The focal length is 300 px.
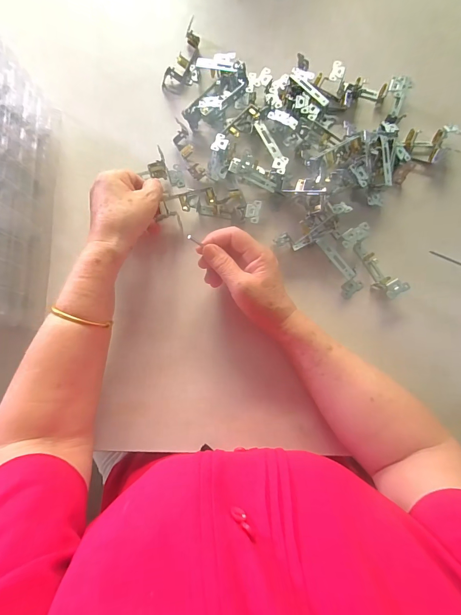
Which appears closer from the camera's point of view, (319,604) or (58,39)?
(319,604)

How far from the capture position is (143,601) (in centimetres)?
17.4

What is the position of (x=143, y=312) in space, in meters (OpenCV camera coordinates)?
(-0.122, 0.007, 0.421)

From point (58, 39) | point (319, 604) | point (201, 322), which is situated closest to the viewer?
point (319, 604)

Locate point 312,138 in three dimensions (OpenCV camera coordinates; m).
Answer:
(0.116, -0.239, 0.426)

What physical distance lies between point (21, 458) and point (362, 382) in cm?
34.3

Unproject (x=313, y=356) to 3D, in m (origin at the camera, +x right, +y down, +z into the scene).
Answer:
(0.097, 0.057, 0.350)

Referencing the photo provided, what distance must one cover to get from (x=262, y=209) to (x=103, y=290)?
0.25 meters

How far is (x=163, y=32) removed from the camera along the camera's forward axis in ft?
1.57

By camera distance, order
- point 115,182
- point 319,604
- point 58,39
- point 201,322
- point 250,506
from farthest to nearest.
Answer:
point 58,39 > point 201,322 > point 115,182 > point 250,506 > point 319,604

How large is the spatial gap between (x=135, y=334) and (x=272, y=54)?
1.569 ft

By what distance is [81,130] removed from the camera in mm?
464

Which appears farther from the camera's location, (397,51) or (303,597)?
(397,51)

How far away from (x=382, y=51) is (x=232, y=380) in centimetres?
54.1

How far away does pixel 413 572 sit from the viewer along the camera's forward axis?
187 mm

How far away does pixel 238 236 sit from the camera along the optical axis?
1.129 feet

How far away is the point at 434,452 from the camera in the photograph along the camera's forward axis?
1.029 ft

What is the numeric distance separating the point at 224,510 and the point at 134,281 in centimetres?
30.7

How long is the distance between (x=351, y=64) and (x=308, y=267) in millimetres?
324

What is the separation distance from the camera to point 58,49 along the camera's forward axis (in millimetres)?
470

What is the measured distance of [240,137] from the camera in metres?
0.45

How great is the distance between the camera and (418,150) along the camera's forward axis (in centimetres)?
45.4

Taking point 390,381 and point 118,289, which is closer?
point 390,381
